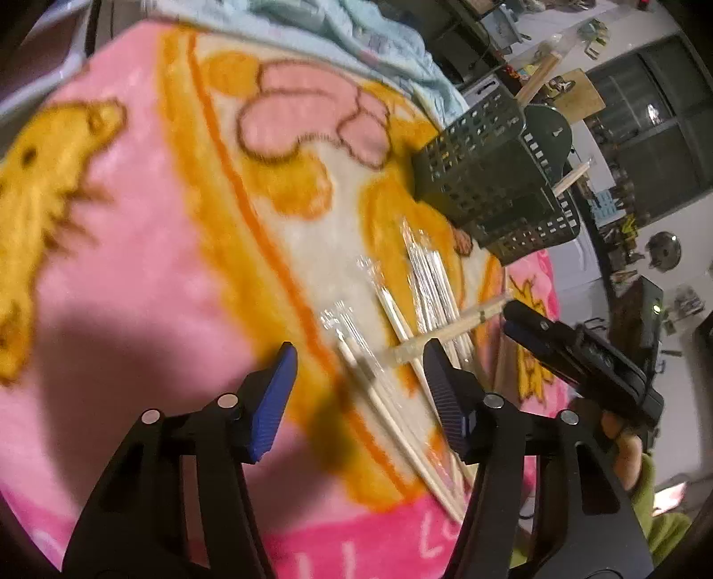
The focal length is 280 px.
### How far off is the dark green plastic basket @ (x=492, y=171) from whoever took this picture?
The depth is 18.9 cm.

